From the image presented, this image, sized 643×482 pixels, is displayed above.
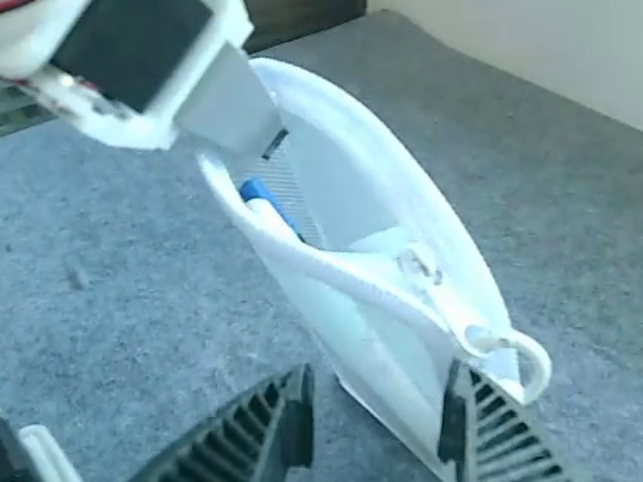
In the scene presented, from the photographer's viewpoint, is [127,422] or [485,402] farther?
[127,422]

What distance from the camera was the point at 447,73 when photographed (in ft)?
2.136

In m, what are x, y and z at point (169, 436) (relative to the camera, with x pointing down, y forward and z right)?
(0.104, 0.342, -0.081)

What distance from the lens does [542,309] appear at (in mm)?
386

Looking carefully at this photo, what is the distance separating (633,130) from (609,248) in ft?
0.550

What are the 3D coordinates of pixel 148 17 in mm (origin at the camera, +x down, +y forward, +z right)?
(-47, 139, -36)

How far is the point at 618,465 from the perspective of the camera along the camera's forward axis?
0.985 ft

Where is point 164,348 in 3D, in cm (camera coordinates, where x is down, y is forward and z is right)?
(6.5, 39.0, -9.5)

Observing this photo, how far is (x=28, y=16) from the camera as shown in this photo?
0.407 ft

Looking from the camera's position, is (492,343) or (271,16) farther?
(271,16)

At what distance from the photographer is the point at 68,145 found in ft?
1.978

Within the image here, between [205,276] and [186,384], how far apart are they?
92 millimetres

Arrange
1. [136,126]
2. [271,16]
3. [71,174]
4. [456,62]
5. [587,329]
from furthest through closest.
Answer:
[271,16], [456,62], [71,174], [587,329], [136,126]

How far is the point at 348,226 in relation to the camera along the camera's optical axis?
0.217 meters

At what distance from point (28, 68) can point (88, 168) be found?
464 mm

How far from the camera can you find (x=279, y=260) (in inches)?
6.73

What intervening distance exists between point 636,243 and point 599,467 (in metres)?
0.184

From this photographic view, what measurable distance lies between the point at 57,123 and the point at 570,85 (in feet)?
1.622

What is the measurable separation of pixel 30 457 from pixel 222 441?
0.132 metres

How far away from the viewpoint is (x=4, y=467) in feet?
0.626

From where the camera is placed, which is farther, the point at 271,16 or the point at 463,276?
the point at 271,16

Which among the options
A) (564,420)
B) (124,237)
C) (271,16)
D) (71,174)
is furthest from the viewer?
(271,16)

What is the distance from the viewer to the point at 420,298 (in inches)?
6.32
